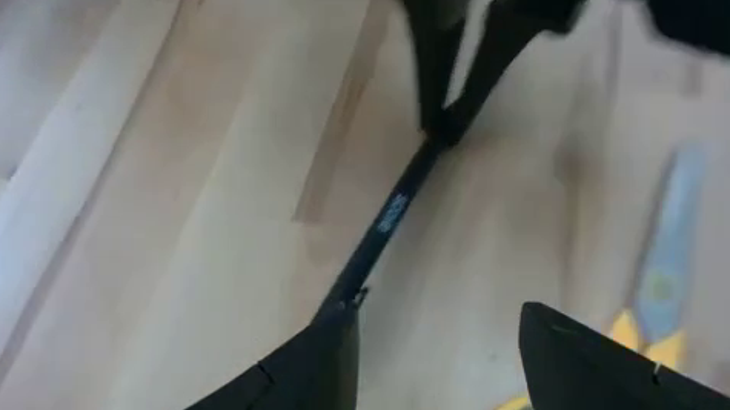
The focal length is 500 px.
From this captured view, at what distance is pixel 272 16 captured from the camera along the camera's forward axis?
275mm

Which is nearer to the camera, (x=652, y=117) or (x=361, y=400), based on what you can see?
(x=361, y=400)

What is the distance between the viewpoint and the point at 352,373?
0.304 ft

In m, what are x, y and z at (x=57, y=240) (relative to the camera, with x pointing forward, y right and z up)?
(0.223, -0.133, -0.016)

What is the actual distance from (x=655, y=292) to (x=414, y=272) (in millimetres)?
99

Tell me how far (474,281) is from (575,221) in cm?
5.4

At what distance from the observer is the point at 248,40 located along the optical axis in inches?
10.55

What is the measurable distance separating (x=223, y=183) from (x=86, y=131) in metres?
0.075

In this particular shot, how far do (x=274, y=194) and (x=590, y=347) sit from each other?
17.0 cm

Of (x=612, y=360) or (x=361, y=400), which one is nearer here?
(x=612, y=360)

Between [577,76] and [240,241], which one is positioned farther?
[577,76]

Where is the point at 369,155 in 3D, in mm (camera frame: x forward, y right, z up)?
(233, 3, 22)

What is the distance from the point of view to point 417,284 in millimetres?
204

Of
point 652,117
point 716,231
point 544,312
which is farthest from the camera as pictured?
point 652,117

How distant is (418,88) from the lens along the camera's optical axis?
0.726 ft

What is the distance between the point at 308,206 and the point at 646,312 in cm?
14.8

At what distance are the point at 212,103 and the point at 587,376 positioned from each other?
8.74 inches

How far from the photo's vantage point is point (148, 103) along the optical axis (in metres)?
0.253

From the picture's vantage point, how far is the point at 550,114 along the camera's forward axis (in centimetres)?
23.8

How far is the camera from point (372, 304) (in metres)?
0.201

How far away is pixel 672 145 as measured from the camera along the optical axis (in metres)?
0.227

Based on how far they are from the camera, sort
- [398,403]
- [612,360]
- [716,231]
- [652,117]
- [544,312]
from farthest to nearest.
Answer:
[652,117], [716,231], [398,403], [544,312], [612,360]

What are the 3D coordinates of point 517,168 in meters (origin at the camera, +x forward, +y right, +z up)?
(0.226, 0.070, 0.017)
